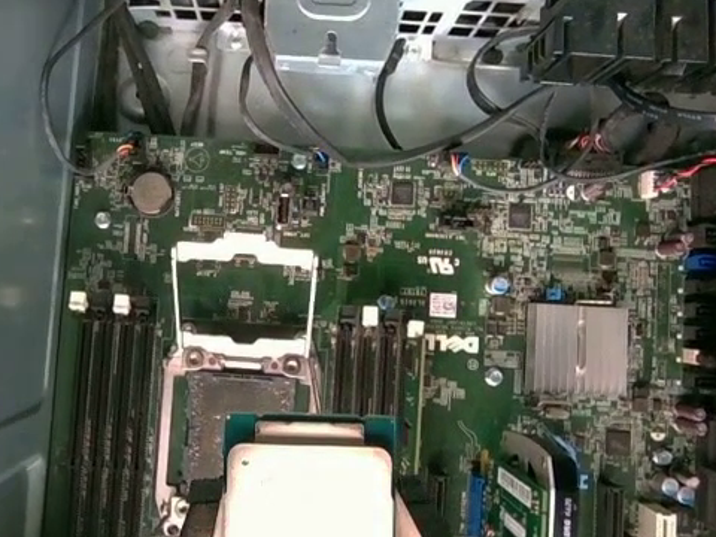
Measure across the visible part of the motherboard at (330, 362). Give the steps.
Real size ≈ 30.0 cm
Edges: (61, 345), (681, 385)
Size in the image = √((681 − 61)² + (385 − 345)²) = 621 px
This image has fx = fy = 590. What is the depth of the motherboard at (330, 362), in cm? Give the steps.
Distance from the camera = focal length × real size / size in the image = 590 × 30.0 / 621 = 28.5 cm
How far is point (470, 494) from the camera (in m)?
0.279
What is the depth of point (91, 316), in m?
0.282
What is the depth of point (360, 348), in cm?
28.0
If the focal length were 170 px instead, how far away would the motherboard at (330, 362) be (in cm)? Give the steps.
Distance from the camera = focal length × real size / size in the image = 170 × 30.0 / 621 = 8.2 cm
